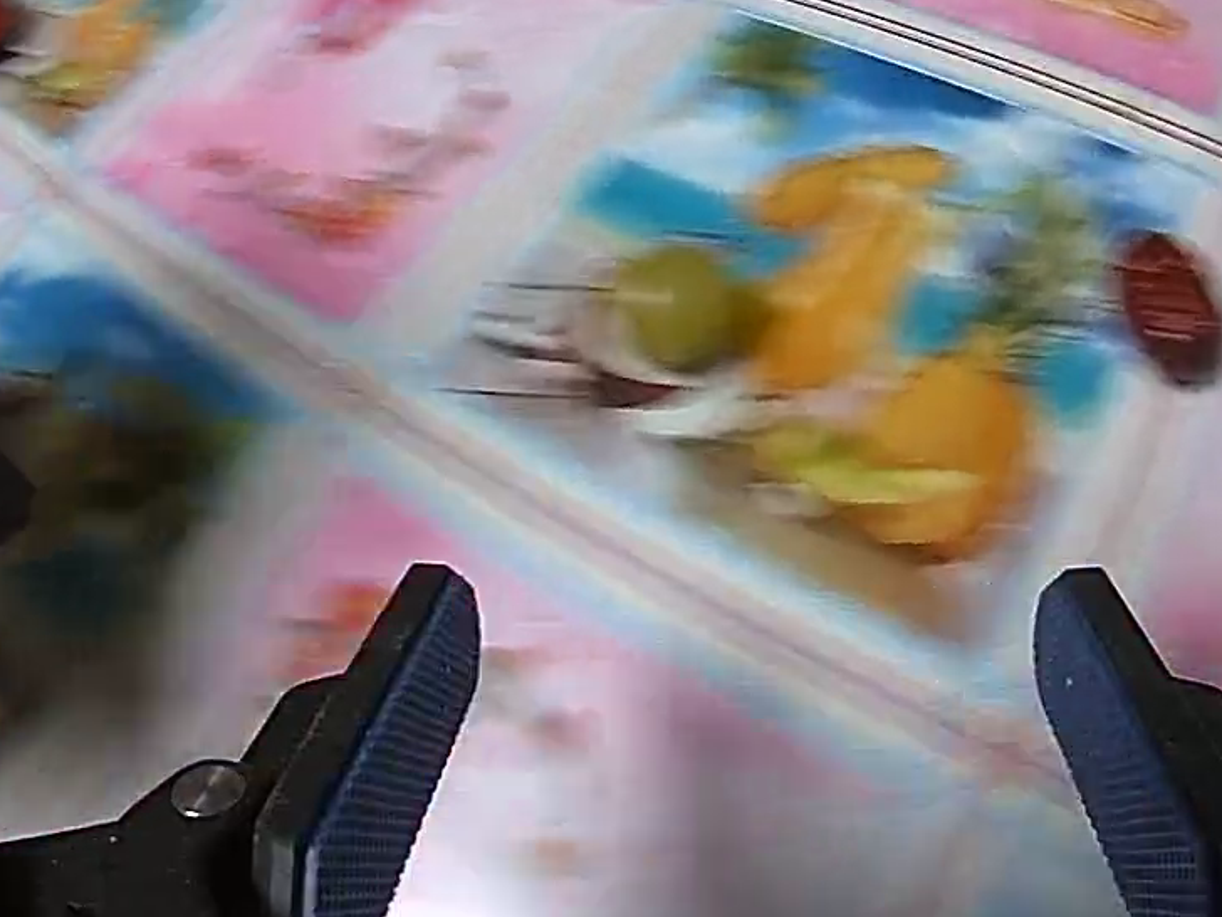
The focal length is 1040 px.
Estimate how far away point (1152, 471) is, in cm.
18.4
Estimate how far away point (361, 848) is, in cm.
7.6
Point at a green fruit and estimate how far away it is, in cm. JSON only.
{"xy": [690, 316], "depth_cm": 19.3}
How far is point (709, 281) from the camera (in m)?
0.195
